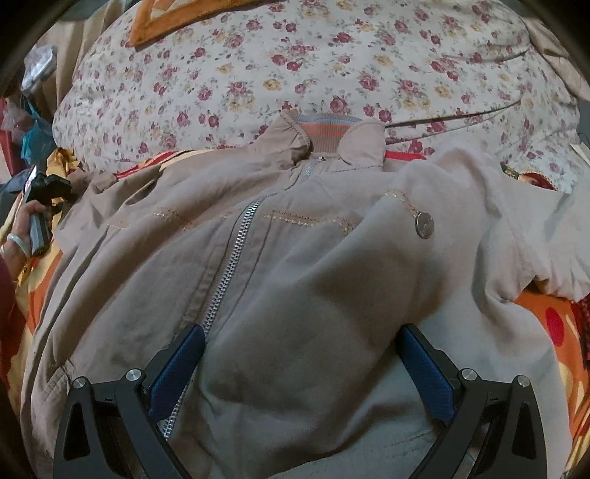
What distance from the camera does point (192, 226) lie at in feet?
0.533

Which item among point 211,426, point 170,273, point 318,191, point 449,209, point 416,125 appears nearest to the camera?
point 211,426

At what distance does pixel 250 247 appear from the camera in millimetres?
134

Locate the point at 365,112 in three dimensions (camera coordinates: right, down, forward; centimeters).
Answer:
(9.6, -20.7, 25.7)

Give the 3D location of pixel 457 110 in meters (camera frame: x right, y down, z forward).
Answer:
(0.239, -0.224, 0.218)

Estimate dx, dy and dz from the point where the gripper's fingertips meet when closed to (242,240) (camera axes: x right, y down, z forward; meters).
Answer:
(-0.034, -0.049, 0.008)

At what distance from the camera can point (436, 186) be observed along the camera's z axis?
4.01 inches

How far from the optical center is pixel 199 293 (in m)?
0.117

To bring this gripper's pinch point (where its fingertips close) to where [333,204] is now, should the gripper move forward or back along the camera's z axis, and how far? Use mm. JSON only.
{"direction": "forward", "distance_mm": 23}

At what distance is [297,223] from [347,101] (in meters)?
0.240

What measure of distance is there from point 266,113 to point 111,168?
0.390 metres

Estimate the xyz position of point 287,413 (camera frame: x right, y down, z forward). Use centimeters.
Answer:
(-0.4, 5.9, 7.3)

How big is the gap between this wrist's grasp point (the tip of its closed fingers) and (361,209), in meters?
0.089

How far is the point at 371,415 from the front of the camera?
0.248 ft

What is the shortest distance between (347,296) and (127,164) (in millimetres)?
514

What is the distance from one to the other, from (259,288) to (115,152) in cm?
51.0

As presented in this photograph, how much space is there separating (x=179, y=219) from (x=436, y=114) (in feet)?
1.156

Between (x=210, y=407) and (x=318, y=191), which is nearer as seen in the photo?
(x=210, y=407)

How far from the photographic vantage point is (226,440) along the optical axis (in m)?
0.068

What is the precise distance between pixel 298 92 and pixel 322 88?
0.116 feet

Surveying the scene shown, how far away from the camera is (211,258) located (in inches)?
5.14

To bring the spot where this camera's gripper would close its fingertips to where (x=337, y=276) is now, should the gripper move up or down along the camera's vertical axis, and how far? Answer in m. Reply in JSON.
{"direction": "up", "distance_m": 0.031}

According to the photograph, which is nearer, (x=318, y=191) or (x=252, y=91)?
(x=318, y=191)

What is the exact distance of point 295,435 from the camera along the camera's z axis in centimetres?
6.6

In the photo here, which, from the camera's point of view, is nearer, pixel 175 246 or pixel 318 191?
pixel 175 246

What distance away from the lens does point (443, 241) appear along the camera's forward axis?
0.091 metres

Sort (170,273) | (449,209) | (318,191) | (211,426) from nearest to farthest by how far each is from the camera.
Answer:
(211,426), (449,209), (170,273), (318,191)
